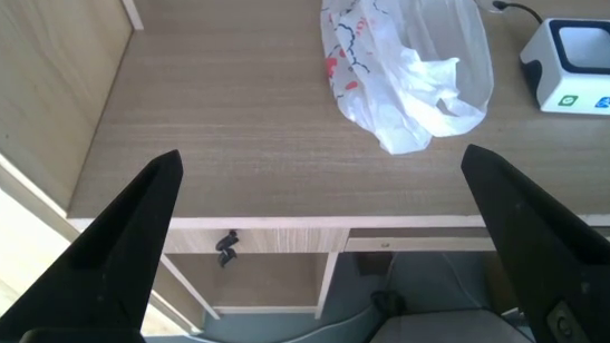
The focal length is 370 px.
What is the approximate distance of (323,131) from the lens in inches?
18.02

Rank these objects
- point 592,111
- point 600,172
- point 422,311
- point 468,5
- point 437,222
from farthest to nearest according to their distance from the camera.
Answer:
1. point 422,311
2. point 468,5
3. point 592,111
4. point 600,172
5. point 437,222

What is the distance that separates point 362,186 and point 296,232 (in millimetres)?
104

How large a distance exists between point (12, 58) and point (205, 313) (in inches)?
32.66

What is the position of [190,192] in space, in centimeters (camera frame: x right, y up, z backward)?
(-12.7, -2.3, -40.2)

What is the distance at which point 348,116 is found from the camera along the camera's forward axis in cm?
45.0

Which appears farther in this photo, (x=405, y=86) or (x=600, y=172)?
(x=600, y=172)

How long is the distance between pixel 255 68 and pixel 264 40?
63 millimetres

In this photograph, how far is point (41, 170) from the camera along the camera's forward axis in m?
0.342

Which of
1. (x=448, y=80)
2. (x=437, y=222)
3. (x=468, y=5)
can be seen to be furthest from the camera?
(x=468, y=5)

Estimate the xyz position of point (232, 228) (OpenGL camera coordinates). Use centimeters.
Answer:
(-7.9, -6.3, -40.0)

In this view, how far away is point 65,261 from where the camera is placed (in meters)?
0.077

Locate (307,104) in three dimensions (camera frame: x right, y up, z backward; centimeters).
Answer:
(0.3, 8.8, -48.3)

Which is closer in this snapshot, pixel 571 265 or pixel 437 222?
pixel 571 265

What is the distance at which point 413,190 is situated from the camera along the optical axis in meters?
0.417

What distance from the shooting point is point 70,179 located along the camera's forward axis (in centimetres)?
39.0

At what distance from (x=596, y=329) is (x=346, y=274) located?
1.023m

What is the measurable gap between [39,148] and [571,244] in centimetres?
40.8

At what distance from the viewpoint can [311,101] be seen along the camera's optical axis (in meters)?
0.485

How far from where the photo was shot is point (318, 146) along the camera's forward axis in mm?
445

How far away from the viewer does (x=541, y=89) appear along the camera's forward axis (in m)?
0.486

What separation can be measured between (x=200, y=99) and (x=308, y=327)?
732 mm

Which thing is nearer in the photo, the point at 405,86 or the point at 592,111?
the point at 405,86
